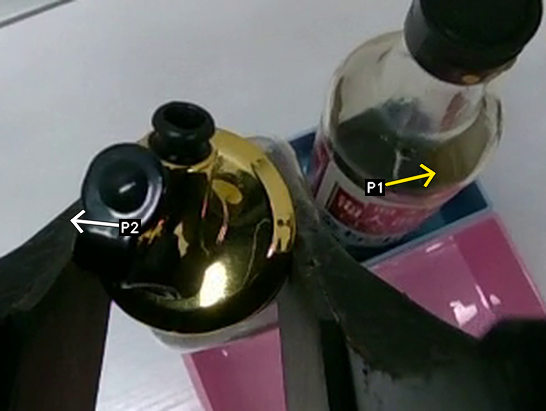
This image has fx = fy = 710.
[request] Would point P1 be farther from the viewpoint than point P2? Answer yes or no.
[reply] Yes.
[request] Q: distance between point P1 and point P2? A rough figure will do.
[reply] The segment joining point P1 and point P2 has a length of 0.16 m.
